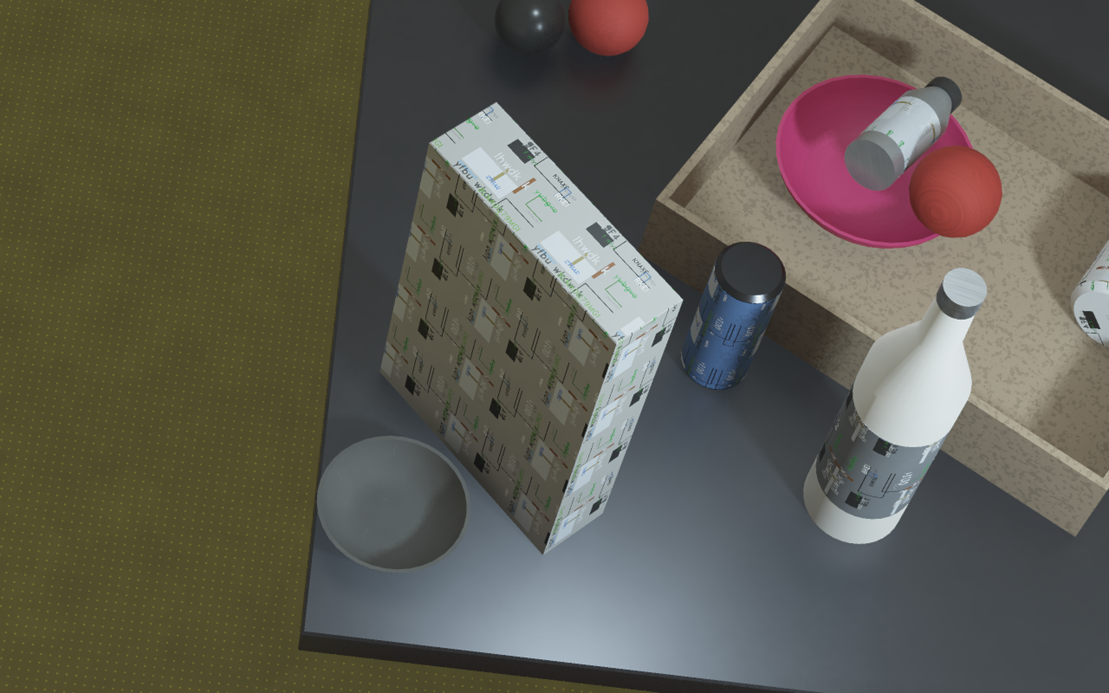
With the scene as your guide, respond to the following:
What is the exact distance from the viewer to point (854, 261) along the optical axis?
7.444ft

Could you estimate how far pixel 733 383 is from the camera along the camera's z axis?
7.164 feet

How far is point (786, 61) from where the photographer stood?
2.287 meters

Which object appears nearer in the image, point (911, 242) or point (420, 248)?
point (420, 248)

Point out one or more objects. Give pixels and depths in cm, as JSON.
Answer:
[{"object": "box", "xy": [524, 327], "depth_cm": 192.7}]

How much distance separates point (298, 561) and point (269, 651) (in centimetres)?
11.2

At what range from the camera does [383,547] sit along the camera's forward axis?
2072 millimetres

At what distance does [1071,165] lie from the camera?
2.340m

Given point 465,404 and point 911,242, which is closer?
point 465,404

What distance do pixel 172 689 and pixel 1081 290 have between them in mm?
1186

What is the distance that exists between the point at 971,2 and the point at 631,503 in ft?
1.923

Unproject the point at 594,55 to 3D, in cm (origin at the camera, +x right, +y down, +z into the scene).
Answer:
(3.3, -23.7, 233.6)

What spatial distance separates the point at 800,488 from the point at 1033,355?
0.233m

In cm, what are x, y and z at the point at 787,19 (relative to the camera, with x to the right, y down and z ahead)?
(19.4, -27.1, 238.7)

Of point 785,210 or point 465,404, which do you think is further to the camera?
point 785,210

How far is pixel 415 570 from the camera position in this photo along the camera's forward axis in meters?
2.041

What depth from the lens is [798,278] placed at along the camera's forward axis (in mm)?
2252

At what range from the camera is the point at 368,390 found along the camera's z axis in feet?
7.026
